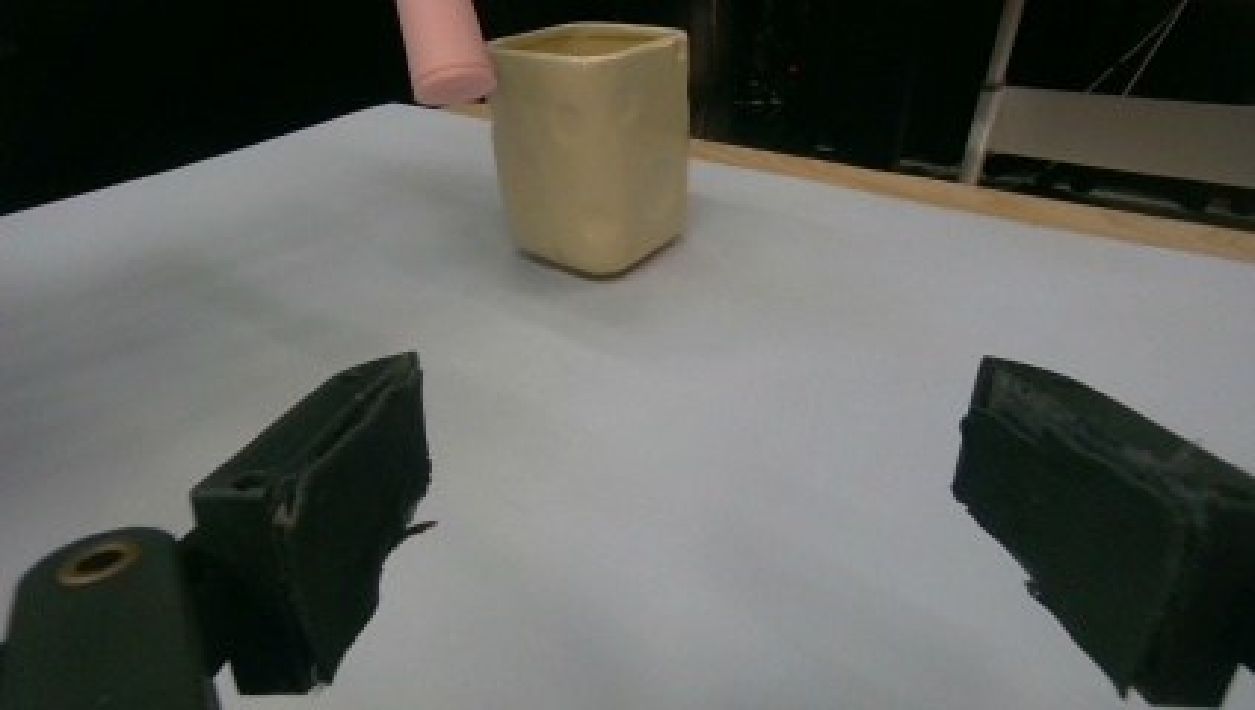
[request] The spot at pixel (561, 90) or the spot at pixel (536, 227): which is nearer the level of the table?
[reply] The spot at pixel (536, 227)
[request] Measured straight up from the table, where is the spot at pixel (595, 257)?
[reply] 17 mm
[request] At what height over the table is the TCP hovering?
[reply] 97 mm
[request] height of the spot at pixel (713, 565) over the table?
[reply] 0 mm
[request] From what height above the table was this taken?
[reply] 169 mm
